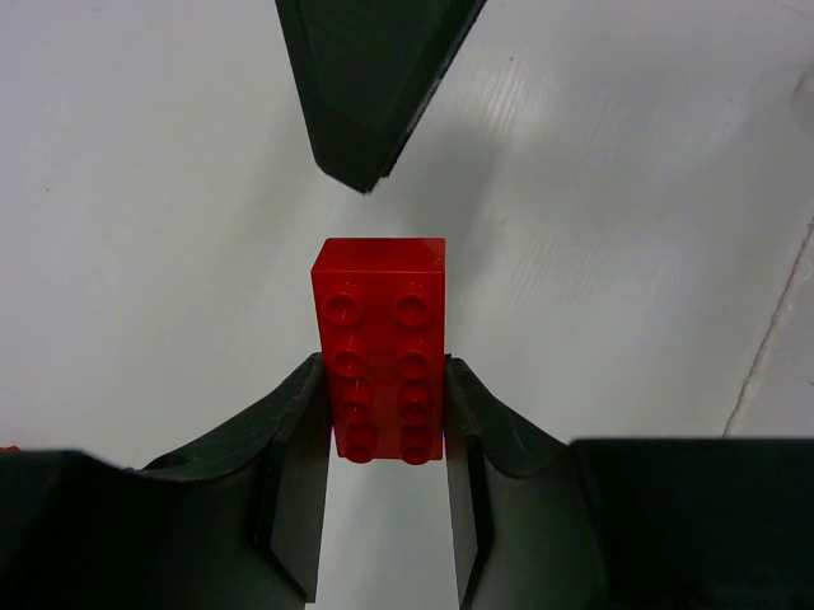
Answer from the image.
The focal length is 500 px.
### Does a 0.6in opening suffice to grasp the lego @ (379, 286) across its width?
no

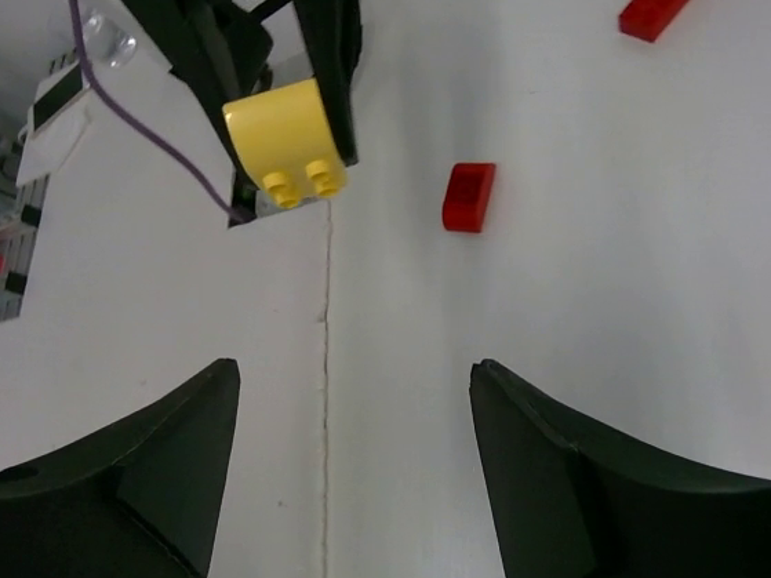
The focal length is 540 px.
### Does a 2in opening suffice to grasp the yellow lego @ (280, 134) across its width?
yes

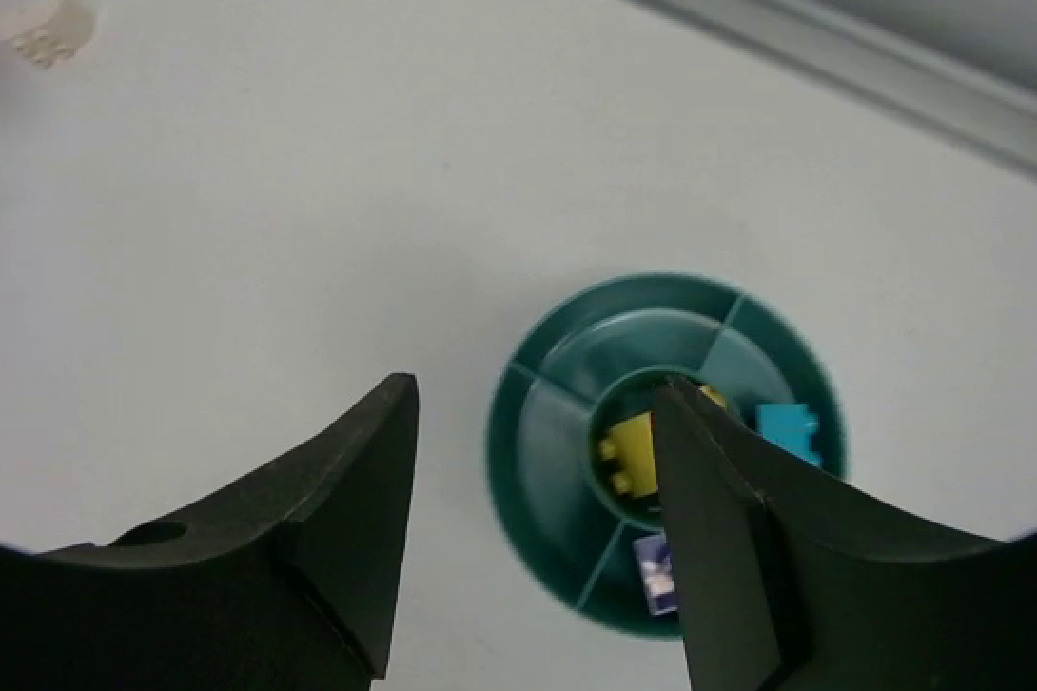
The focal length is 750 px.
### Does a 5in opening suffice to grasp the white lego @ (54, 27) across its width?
yes

